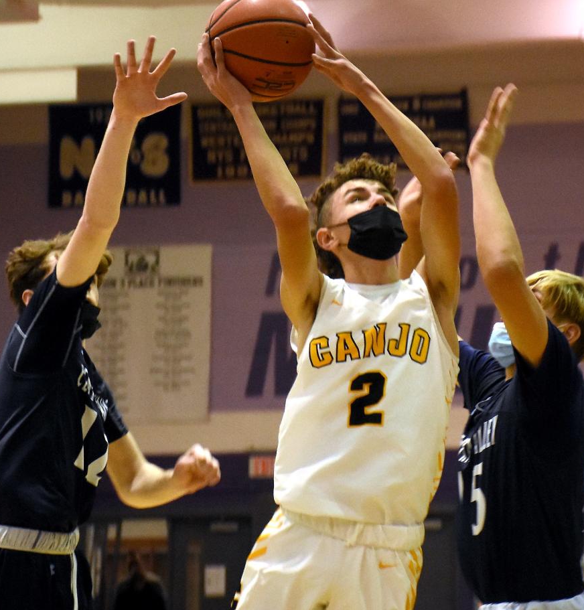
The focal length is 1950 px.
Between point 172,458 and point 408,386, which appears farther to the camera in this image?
point 172,458

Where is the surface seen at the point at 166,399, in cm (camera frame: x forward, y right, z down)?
(1529, -99, 74)

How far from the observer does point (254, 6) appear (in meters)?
6.23

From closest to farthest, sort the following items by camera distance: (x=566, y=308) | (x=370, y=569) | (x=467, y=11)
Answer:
(x=370, y=569) < (x=566, y=308) < (x=467, y=11)

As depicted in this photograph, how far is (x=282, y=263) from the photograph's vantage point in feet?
18.4

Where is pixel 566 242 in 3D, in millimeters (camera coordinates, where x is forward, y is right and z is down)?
(14847, 2091, -475)

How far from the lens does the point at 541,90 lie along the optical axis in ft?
50.2

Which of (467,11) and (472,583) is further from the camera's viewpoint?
(467,11)

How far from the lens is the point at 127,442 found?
23.3ft

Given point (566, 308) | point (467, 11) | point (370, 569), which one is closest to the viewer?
point (370, 569)

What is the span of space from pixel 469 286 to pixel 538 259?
0.57 metres

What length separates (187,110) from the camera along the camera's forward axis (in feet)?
52.5

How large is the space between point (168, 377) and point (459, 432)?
7.85 ft

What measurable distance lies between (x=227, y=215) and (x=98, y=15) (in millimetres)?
2210

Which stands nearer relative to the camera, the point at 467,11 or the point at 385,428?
the point at 385,428

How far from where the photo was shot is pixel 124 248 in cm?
1578

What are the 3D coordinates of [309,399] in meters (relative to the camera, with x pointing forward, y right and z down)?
(5.47, 0.05, 0.27)

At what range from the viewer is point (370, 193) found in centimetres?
611

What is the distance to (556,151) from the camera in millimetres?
15116

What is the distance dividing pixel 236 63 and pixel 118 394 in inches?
374

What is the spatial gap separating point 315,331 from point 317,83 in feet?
34.1

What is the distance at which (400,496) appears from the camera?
5279 mm

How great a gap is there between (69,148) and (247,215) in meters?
1.64
